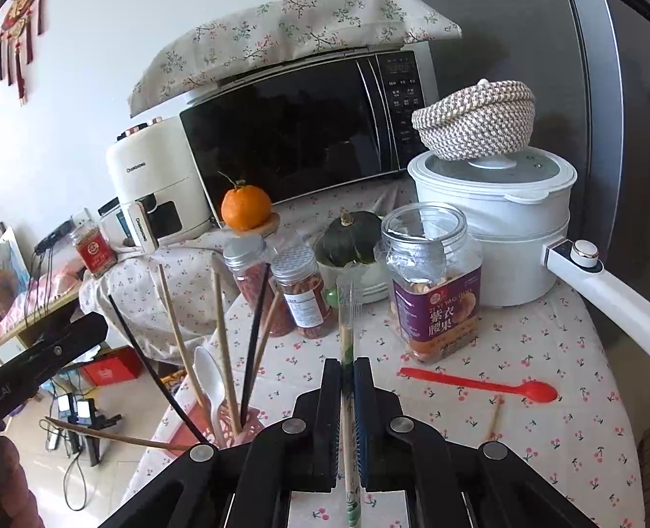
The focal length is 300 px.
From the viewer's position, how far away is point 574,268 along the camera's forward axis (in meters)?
0.24

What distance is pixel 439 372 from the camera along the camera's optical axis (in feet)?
1.01

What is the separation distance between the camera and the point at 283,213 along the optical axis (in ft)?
2.01

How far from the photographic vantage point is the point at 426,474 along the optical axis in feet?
0.18

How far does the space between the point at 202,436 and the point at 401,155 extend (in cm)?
54.9

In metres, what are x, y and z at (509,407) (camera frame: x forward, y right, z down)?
(0.242, 0.191, 0.147)

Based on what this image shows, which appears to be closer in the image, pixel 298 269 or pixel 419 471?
pixel 419 471

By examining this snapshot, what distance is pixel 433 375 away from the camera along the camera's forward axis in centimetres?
30.7

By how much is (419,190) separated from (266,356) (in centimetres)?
30.7

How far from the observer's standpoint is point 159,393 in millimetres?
809

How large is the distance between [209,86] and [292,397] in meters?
0.51

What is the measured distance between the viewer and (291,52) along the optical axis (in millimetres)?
420

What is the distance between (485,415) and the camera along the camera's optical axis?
0.805ft

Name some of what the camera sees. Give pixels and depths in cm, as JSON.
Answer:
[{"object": "holder", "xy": [235, 428], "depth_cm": 20.2}, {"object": "red spoon", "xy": [478, 382], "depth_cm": 27.8}, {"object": "nut jar", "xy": [432, 290], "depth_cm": 26.7}, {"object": "loose wooden chopstick", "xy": [495, 416], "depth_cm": 24.0}, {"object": "white electric pot", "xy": [498, 221], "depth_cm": 28.2}]

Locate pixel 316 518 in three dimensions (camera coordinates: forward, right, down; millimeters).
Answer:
(204, -13, 234)

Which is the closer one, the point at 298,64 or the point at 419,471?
the point at 419,471

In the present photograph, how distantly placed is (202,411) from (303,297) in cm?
18.5

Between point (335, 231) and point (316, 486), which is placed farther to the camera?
point (335, 231)
